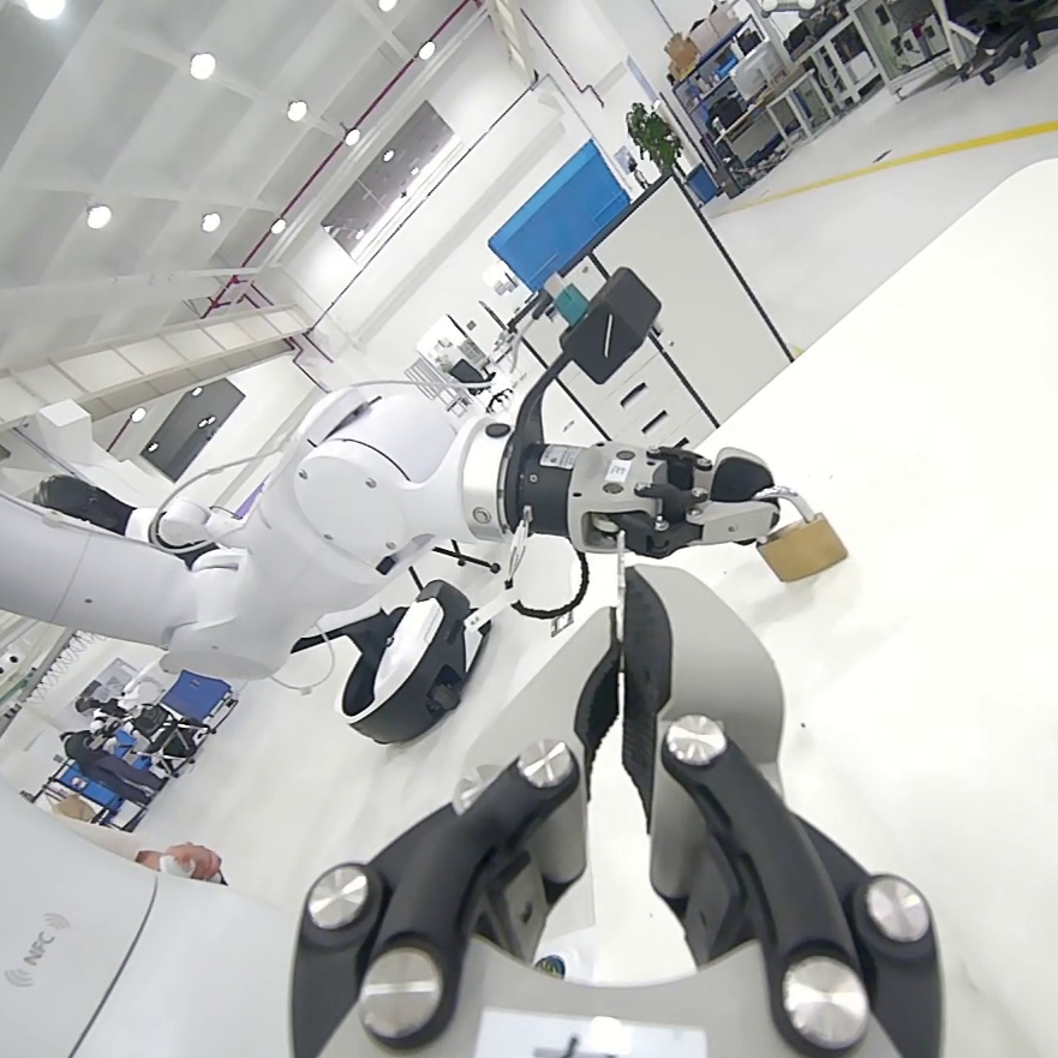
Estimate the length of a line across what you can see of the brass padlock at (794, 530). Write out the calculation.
True size ≈ 4.0 cm
Edges: (760, 554), (820, 514)
Apparent size = sqrt((820 - 760)^2 + (554 - 514)^2) = 72 px
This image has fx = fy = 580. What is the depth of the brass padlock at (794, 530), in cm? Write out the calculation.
Depth = focal length * true size / apparent size = 580 * 4.0 / 72 = 32.2 cm
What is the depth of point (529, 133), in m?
4.88
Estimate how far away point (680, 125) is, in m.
4.43
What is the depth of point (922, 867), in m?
0.20
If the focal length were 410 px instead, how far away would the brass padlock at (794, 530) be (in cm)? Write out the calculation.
Depth = focal length * true size / apparent size = 410 * 4.0 / 72 = 22.8 cm
